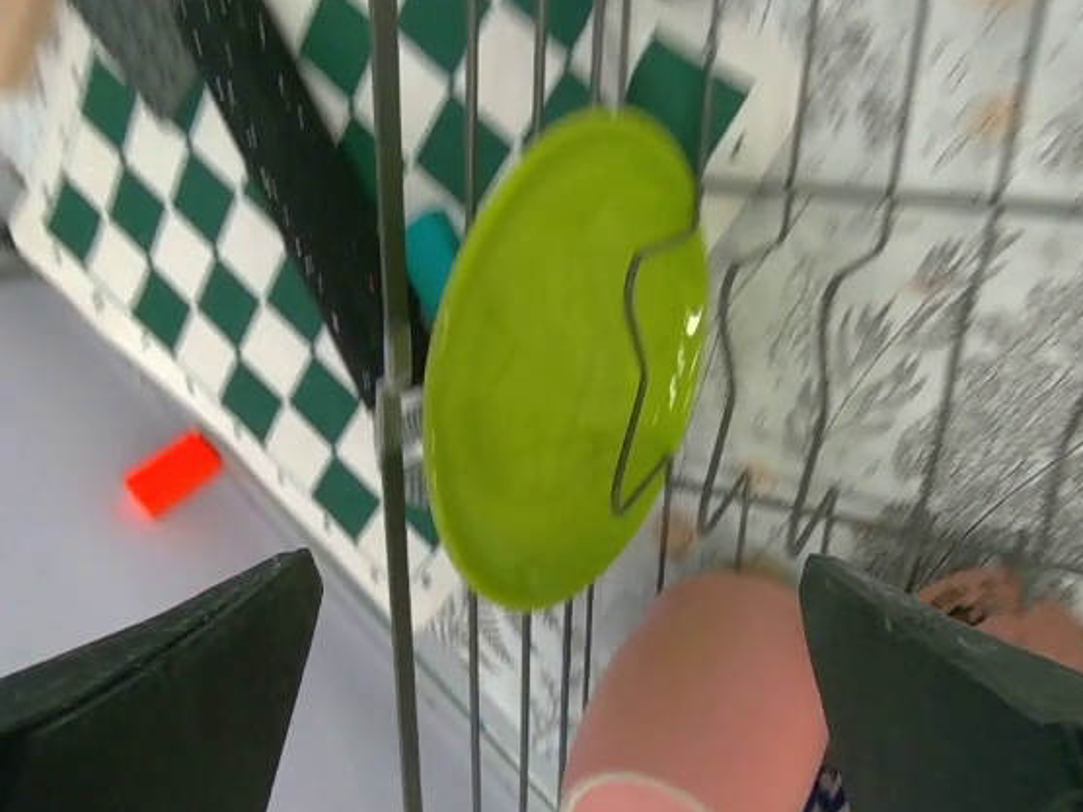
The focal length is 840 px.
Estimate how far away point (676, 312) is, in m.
0.28
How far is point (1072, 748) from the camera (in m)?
0.07
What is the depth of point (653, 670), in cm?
27.1
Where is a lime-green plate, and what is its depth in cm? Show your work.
Location: (528, 380)
Edge pixels: (523, 607), (606, 112)
Apparent size = √((606 − 523)² + (607 − 112)²) = 502 px
Actual size ≈ 13.9 cm
Depth = focal length × actual size ÷ apparent size = 840 × 13.9 ÷ 502 = 23.3 cm
